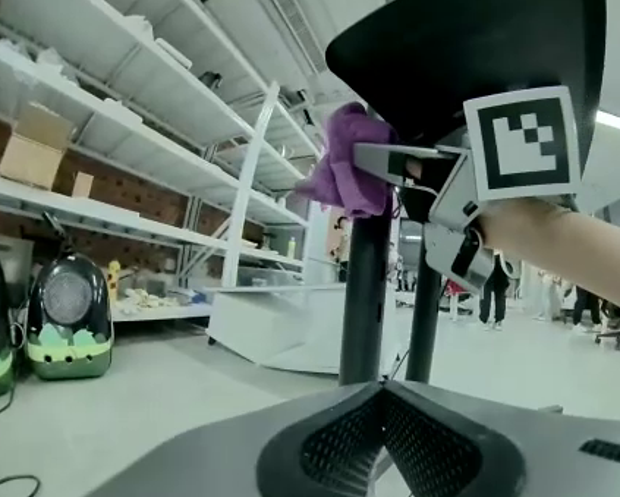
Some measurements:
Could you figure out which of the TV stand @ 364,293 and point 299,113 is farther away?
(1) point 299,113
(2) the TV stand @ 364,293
(1)
